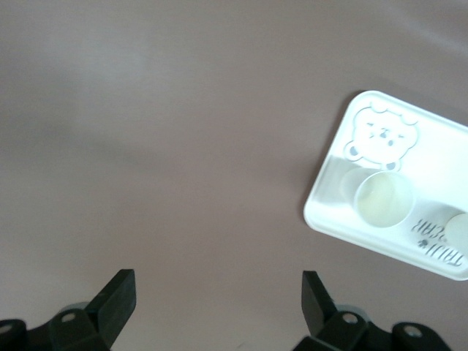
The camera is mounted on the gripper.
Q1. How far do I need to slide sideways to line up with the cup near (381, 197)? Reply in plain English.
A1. For the fingers to line up with the cup near (381, 197), the hand should shift 230 millimetres to the right.

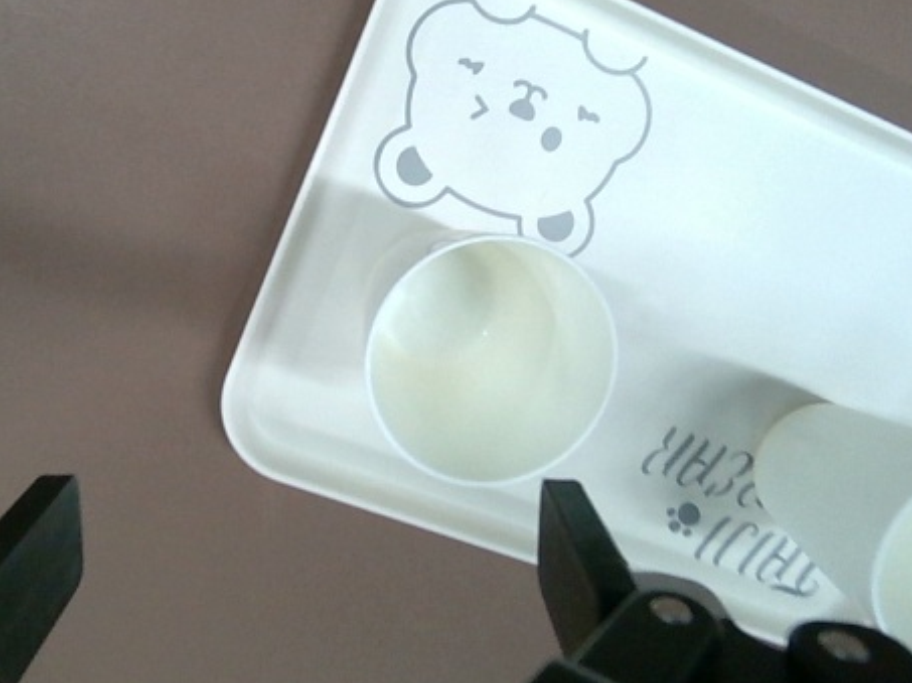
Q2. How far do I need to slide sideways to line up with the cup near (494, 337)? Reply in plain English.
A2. For the fingers to line up with the cup near (494, 337), the hand should shift 64 millimetres to the right.

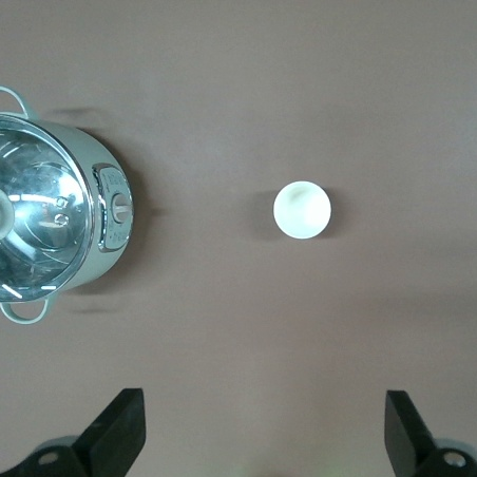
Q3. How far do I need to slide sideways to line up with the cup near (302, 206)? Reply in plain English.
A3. For the fingers to line up with the cup near (302, 206), the hand should shift 26 millimetres to the right.

